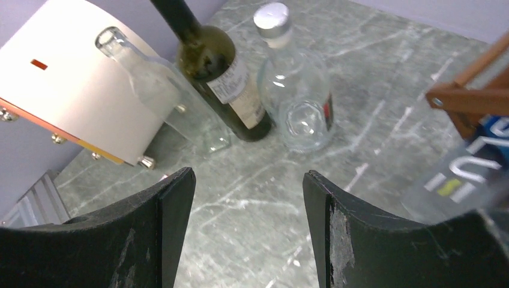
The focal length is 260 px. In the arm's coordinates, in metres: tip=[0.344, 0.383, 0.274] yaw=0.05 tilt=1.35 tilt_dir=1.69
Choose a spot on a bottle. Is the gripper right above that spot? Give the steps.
Bottle: at (212, 67)
Going straight down, the gripper lands at: (310, 235)
Offset right in the picture: about -0.072 m
Offset up in the picture: about 0.162 m
Picture right, in the arm's axes = (cos(yaw), sin(yaw)) = (cos(0.05), sin(0.05)) = (0.999, 0.050)
Picture up, in the arm's axes = (-sin(yaw), cos(yaw)) = (-0.050, 0.999)
Move = offset right * picture right + offset up * picture up = -0.072 * (0.999, 0.050) + 0.162 * (-0.050, 0.999) = (-0.080, 0.158) m
New position = tip + move = (0.344, 0.383) + (-0.080, 0.158) = (0.264, 0.541) m
Length of the move = sqrt((-0.080)^2 + 0.158^2) = 0.177 m
Lined up (within 0.02 m)? 0.177 >= 0.02, so no
